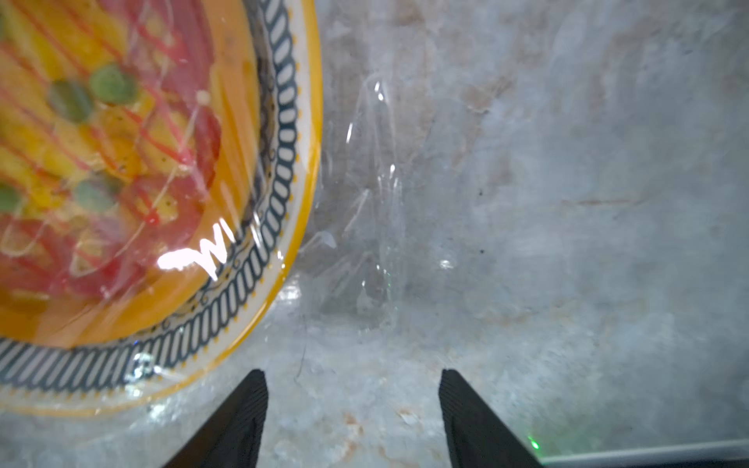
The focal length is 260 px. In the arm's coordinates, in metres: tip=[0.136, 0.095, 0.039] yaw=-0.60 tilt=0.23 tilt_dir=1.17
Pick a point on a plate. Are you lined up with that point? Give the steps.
Plate: at (165, 367)
Going straight down, the gripper lands at: (363, 325)
Gap right in the picture ~ -0.083 m
Gap up in the picture ~ -0.006 m
Picture right, in the arm's axes = (cos(yaw), sin(yaw)) = (cos(-0.60), sin(-0.60)) = (0.825, -0.565)
Picture up, in the arm's axes = (-sin(yaw), cos(yaw)) = (0.565, 0.825)
Move = gap right * picture right + gap up * picture up = -0.083 * (0.825, -0.565) + (-0.006) * (0.565, 0.825) = (-0.072, 0.042) m
New position = tip + move = (0.136, 0.095) + (-0.072, 0.042) = (0.064, 0.137) m
Distance to move = sqrt((-0.072)**2 + 0.042**2) = 0.083 m
Lined up (within 0.02 m)? 0.083 >= 0.02, so no
